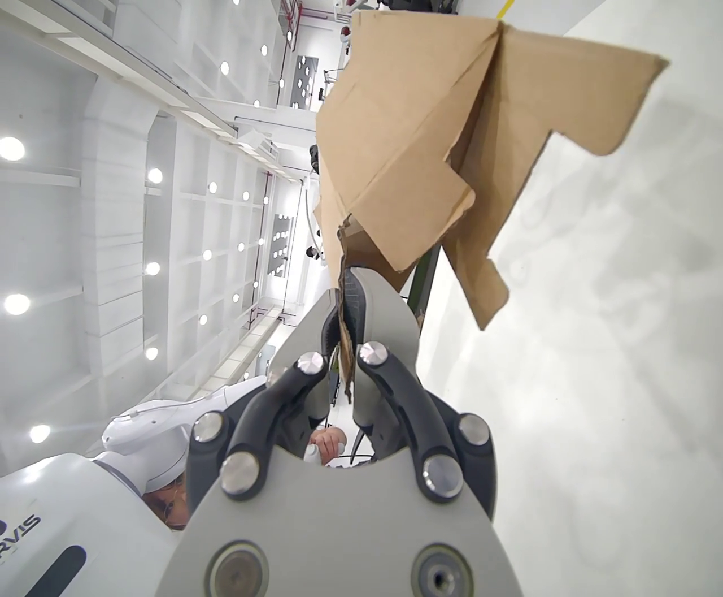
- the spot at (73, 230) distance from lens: 10.5 ft.
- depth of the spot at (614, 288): 0.7 ft.
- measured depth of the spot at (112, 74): 10.5 ft.
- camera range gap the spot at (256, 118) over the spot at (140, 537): 14.9 ft.
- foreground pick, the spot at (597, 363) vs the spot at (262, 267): The spot at (597, 363).
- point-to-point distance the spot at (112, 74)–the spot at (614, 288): 17.3 ft.
